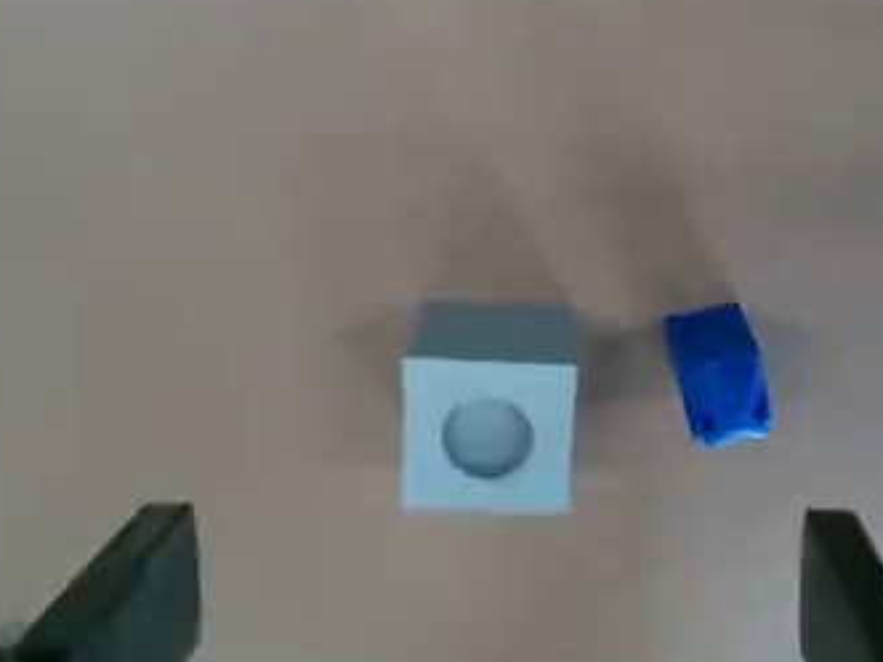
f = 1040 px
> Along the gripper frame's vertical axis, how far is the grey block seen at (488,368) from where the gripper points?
8.9 cm down.
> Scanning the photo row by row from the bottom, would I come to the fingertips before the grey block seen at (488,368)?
Yes.
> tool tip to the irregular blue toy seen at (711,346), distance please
42.8 cm.
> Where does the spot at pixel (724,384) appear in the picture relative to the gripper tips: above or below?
Above.
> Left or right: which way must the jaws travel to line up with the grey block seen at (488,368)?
Left.
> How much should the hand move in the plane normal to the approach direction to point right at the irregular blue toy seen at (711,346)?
8.5 cm to the right and 8.8 cm down.
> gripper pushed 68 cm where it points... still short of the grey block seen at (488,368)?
No.
